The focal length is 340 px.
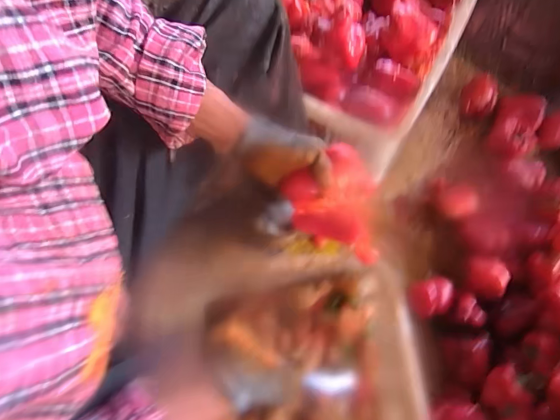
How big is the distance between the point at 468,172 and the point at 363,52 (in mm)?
387

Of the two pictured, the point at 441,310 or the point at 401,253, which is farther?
the point at 401,253

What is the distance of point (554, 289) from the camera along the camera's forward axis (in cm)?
58.5

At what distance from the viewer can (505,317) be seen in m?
0.647

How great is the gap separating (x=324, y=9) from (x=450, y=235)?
1.669 feet

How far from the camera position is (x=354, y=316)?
1.868 ft

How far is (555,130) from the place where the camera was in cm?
75.9

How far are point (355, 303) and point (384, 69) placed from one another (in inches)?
16.13

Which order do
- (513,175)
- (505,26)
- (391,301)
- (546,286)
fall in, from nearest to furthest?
1. (391,301)
2. (546,286)
3. (513,175)
4. (505,26)

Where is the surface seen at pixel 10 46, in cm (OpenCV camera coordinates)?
(-13.3, -8.1, 17.9)

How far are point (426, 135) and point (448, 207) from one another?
8.55 inches

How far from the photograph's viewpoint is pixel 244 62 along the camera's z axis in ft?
1.266

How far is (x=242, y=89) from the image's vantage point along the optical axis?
0.405 meters

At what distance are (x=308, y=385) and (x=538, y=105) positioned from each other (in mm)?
804

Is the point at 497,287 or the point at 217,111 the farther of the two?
the point at 497,287

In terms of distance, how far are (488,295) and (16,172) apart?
0.713m

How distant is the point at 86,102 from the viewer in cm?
21.6

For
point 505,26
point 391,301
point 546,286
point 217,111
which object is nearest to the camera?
point 217,111

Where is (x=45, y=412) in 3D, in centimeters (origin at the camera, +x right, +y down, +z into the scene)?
(-15.3, 13.3, 23.5)

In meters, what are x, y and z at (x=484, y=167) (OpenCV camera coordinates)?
(0.476, -0.097, 0.752)

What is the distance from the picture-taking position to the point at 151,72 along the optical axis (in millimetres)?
311

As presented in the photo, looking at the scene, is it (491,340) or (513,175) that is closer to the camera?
(491,340)

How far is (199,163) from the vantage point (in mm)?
404
